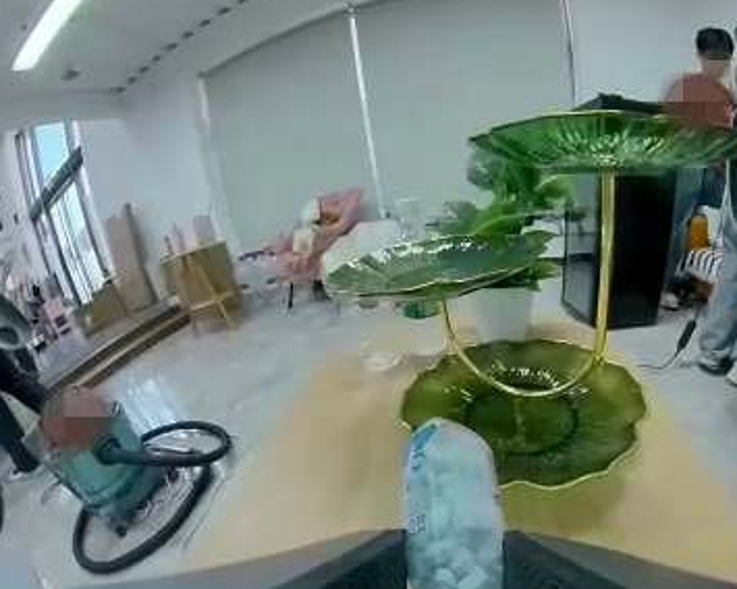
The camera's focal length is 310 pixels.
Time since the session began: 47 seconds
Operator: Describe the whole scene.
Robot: A gripper holds a clear packet of pale blue pieces over a wooden table with a three-tier green stand and a potted plant. Behind it is a bright white room with large blinds, a pink cloth and a black cabinet. A machine with a black hose sits on the floor to the left, and people are partly visible at the sides.
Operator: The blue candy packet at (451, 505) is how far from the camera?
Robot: The camera is separated from the blue candy packet at (451, 505) by 9.3 cm.
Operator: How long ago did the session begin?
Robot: 47 seconds
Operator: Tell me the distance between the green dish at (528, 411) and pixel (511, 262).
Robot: The straight-line distance between the green dish at (528, 411) and pixel (511, 262) is 16.2 cm.
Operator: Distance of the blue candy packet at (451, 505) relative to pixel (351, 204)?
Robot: distance from pixel (351, 204) to the blue candy packet at (451, 505) is roughly 285.8 cm
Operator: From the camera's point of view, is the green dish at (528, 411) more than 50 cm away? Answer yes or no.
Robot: No.
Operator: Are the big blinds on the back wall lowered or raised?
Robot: Lowered
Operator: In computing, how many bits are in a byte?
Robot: Eight bits
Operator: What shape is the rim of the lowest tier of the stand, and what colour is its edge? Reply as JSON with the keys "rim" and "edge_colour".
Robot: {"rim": "wavy", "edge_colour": "gold"}
